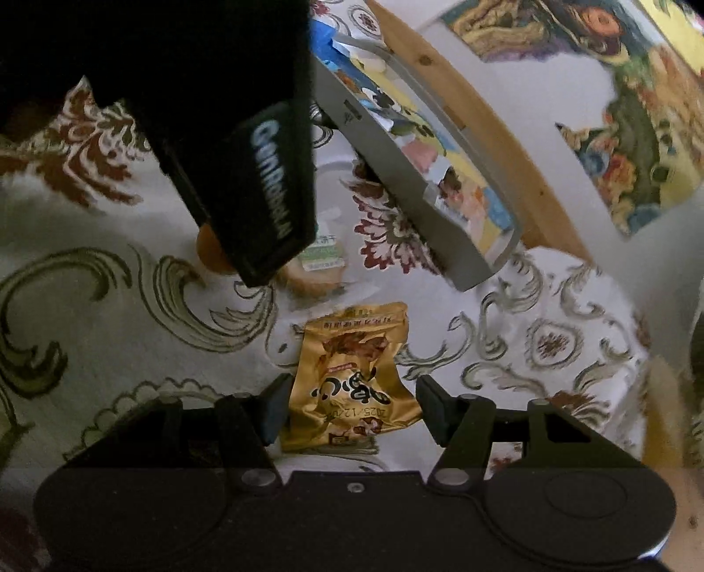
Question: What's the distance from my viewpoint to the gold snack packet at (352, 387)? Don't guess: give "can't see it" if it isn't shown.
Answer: 137 mm

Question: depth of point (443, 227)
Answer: 252 mm

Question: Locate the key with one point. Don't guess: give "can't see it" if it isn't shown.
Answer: can't see it

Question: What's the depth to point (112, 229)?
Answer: 121 mm

